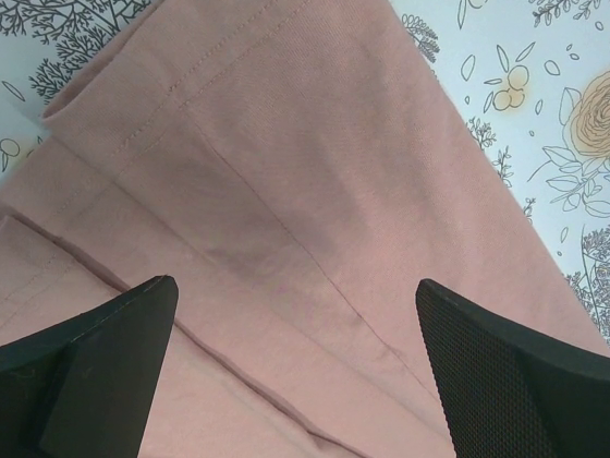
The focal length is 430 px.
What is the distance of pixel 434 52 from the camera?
15.7 cm

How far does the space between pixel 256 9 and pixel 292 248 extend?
0.305 ft

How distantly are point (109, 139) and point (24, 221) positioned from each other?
0.047m

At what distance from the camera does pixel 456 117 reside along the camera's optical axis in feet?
0.562

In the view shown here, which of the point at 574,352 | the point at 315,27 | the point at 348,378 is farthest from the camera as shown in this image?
the point at 348,378

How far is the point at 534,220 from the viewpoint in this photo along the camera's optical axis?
20.5cm

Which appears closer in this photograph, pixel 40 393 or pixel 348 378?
pixel 40 393

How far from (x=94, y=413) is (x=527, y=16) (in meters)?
0.186

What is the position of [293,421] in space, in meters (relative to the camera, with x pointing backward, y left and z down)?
(-0.241, 0.007, 0.110)

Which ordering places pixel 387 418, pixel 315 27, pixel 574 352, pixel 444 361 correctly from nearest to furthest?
1. pixel 574 352
2. pixel 444 361
3. pixel 315 27
4. pixel 387 418

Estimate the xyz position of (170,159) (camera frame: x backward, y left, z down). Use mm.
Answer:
(-157, 50, -25)

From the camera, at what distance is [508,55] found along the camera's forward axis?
0.163 m

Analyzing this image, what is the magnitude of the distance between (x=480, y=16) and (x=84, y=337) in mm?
162

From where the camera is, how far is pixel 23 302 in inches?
6.77

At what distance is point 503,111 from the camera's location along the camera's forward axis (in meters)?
0.174

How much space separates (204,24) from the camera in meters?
0.138

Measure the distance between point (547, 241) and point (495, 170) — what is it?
5.6cm

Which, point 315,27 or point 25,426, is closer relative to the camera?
point 25,426

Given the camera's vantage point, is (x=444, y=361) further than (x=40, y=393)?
Yes

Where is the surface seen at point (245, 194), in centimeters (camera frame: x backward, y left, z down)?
(-16.9, 2.4, -1.4)

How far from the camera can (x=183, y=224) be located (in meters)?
0.170

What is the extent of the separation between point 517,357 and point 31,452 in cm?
8.8

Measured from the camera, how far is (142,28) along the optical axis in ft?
0.443
